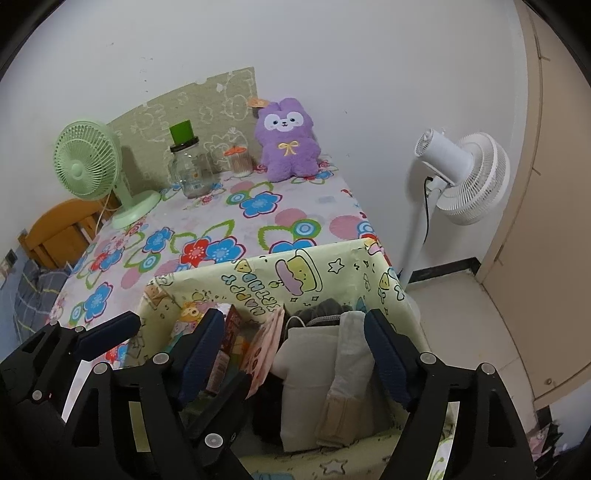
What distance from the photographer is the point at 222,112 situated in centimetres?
49.8

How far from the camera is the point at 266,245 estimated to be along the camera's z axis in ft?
1.10

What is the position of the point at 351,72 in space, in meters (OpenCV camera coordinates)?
(0.150, -0.473, 0.442)

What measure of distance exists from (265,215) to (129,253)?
0.982ft

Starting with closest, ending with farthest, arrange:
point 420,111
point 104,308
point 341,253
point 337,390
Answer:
point 337,390 < point 341,253 < point 104,308 < point 420,111

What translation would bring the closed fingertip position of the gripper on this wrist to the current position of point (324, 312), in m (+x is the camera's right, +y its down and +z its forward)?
(0.023, 0.010, 0.045)

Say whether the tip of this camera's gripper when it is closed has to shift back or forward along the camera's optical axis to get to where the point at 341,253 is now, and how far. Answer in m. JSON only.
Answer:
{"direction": "forward", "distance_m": 0.040}

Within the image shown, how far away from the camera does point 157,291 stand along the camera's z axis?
0.17 meters

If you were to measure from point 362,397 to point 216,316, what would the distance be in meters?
0.10

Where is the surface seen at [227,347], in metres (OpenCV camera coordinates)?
(-0.049, 0.070, 0.153)

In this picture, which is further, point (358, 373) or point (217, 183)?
point (217, 183)

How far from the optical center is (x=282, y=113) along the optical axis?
46.1cm

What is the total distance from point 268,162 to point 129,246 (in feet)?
1.19

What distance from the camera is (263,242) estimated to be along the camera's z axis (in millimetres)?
340

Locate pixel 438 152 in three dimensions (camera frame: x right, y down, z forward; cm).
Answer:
(35.5, -24.6, 43.5)

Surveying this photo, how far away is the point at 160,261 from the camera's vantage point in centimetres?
34.7

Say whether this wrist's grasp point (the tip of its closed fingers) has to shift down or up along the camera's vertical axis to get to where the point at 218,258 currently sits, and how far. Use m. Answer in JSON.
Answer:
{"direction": "up", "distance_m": 0.029}

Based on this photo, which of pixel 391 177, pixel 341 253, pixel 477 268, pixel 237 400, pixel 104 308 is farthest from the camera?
pixel 477 268

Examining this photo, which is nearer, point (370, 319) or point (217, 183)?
point (370, 319)

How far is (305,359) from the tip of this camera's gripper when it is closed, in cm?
3.2

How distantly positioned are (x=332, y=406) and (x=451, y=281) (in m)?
1.27

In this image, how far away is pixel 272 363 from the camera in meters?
0.14

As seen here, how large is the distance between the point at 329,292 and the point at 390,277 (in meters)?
0.06

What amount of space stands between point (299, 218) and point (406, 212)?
569mm

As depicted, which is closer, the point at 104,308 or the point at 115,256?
the point at 104,308

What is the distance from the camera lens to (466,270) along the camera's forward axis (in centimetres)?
106.8

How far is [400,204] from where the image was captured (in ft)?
2.41
